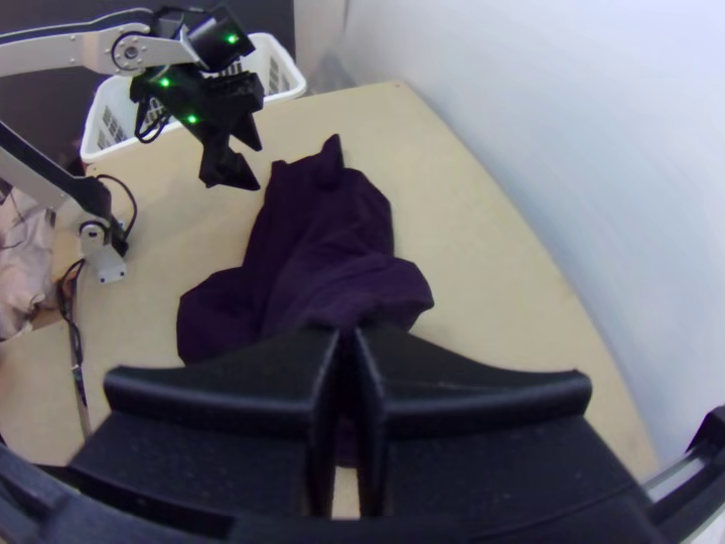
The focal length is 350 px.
1. From where this photo was taken, how far away is the point at column 140, row 244?
[A] 47.6 centimetres
[B] 93.7 centimetres
[A] 47.6 centimetres
2. camera to the point at column 59, row 269 distance pls
[A] 66.2 centimetres
[B] 101.5 centimetres
[C] 43.2 centimetres
[D] 155.5 centimetres
[C] 43.2 centimetres
3. So which is further, the point at column 83, row 246 or the point at column 473, row 61?
[A] the point at column 83, row 246
[B] the point at column 473, row 61
[B] the point at column 473, row 61
4. Depth reading at the point at column 410, row 200?
[A] 56.0 centimetres
[B] 16.1 centimetres
[C] 36.9 centimetres
[D] 24.4 centimetres
[A] 56.0 centimetres
5. Need depth of the point at column 131, row 211 from the camera.
[A] 50.2 centimetres
[B] 17.5 centimetres
[C] 29.6 centimetres
[D] 84.9 centimetres
[A] 50.2 centimetres
